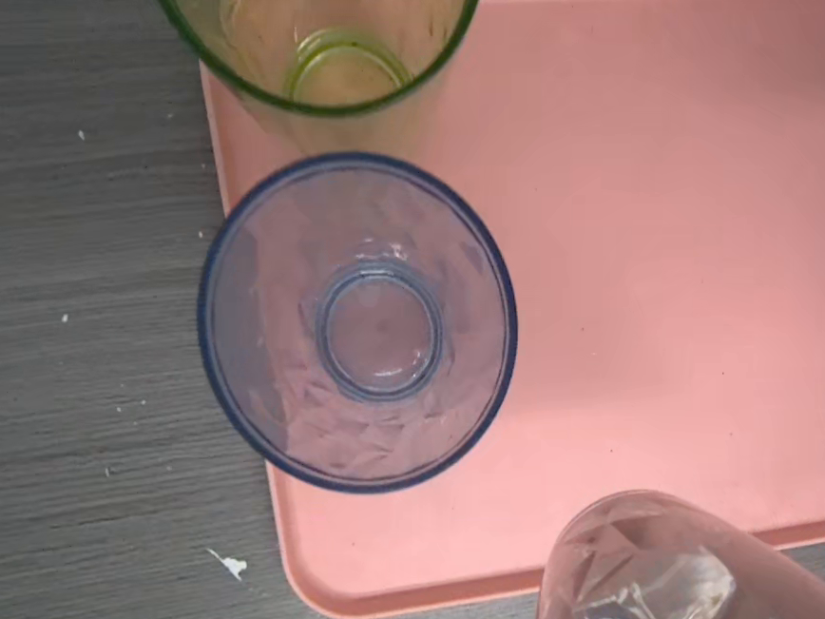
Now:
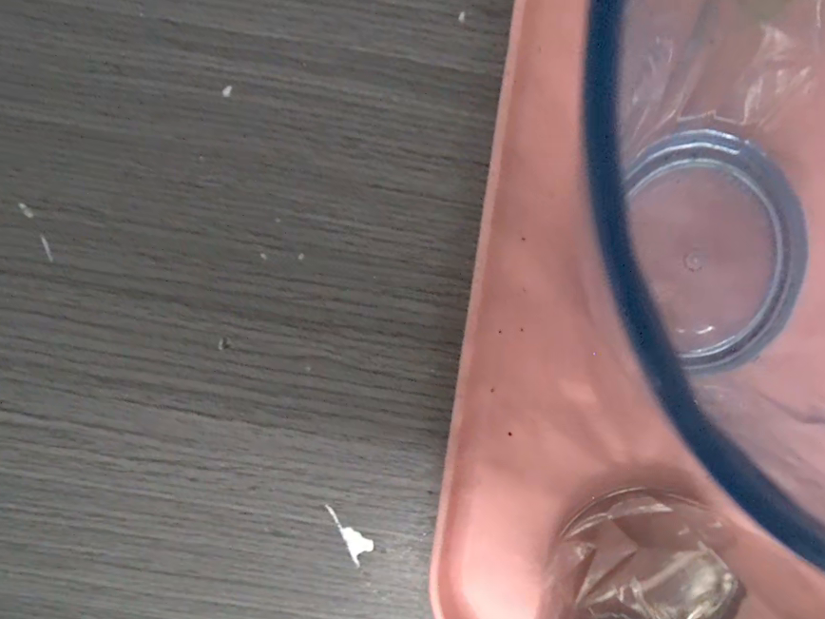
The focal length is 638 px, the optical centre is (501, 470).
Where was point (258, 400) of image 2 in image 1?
[143, 498]
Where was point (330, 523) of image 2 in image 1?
[214, 559]
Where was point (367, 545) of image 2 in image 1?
[242, 565]
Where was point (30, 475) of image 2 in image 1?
[0, 598]
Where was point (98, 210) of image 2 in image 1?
[0, 414]
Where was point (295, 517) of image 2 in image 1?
[190, 563]
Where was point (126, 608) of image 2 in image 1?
out of view
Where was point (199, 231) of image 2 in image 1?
[72, 407]
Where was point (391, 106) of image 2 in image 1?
[173, 298]
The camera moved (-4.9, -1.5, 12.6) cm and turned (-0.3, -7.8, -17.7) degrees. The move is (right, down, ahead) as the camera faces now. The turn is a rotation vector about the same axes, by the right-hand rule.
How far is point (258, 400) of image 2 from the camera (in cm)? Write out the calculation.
In image 1: (143, 498)
Lens distortion: small
Without the rotation = (143, 498) rotated by (0.3, 7.8, 17.7) degrees = (257, 403)
Disparity in y = 403 - 400 = 3 px, too small to triangulate
Depth by eye ≈ 19.7 cm
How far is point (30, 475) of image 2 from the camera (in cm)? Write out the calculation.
In image 1: (0, 598)
Lens distortion: small
Without the rotation = (0, 598) rotated by (0.3, 7.8, 17.7) degrees = (114, 452)
Disparity in x = 114 - 30 = 84 px
Pixels from centre = 114 - 501 = -387 px
Depth = (focal length * move right - pixels from centre * move ahead) / disparity = (638 * (-4.9) - (-387) * 12.6) / 84 = (-3126.2 - (-4876.2)) / 84 = 1750 / 84 = 20.8 cm
